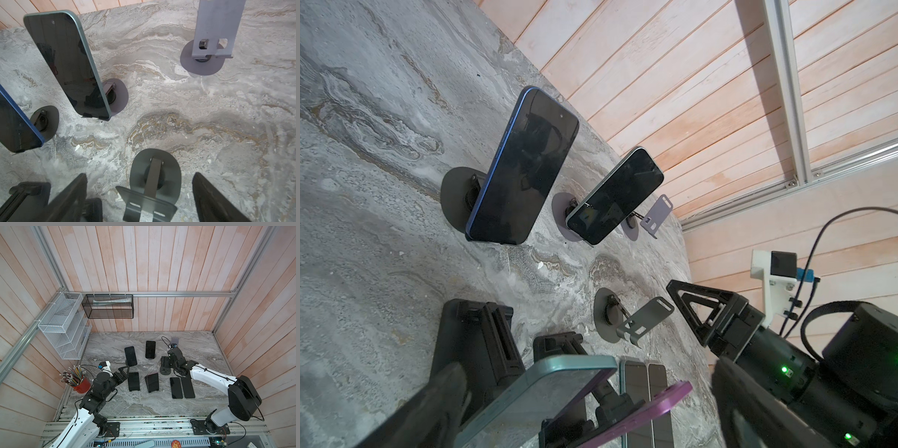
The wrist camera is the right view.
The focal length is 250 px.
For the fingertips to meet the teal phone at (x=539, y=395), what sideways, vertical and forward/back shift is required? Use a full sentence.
The hand-frame displacement from the fingertips to the teal phone at (x=539, y=395) is 1.1 inches to the left, 2.3 inches down and 1.1 inches forward.
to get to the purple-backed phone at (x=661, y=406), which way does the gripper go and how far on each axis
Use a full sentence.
The TCP reaches the purple-backed phone at (x=661, y=406) after a tool-frame translation of 2.2 inches to the right, 4.5 inches down and 2.1 inches forward.
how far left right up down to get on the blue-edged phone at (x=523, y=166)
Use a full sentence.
The gripper is lined up with the blue-edged phone at (x=523, y=166) once it moves 2.4 inches to the left and 1.2 inches up.
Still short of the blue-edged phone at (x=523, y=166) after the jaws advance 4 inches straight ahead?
yes
